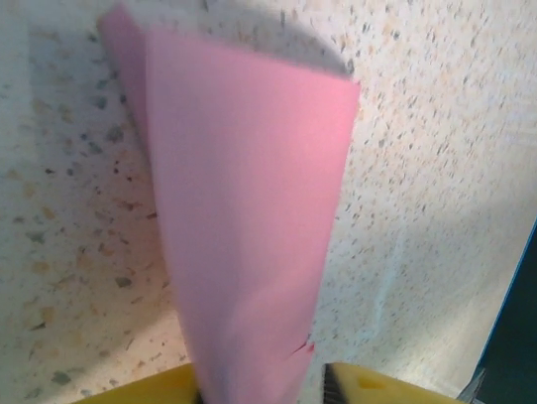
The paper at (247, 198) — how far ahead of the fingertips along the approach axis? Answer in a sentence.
The forward offset of the paper at (247, 198) from the gripper's fingertips along the approach axis is 3.5 centimetres.
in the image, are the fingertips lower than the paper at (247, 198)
Yes.
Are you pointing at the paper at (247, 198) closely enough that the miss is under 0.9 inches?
no
